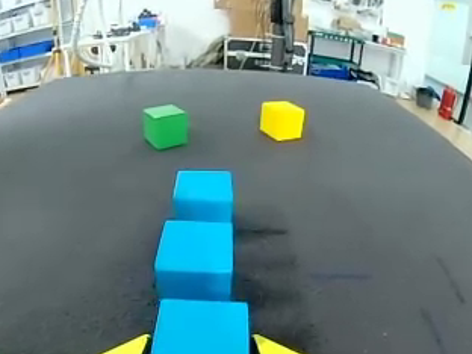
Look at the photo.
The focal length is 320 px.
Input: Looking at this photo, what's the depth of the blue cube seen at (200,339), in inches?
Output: The depth is 3.7 in.
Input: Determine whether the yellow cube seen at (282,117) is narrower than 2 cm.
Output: no
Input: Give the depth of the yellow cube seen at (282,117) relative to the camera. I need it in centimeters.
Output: It's 28.3 cm away.
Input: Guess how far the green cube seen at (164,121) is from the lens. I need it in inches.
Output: Estimated at 10.3 in.
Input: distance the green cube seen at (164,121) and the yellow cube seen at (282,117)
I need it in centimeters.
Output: Approximately 10.9 cm.
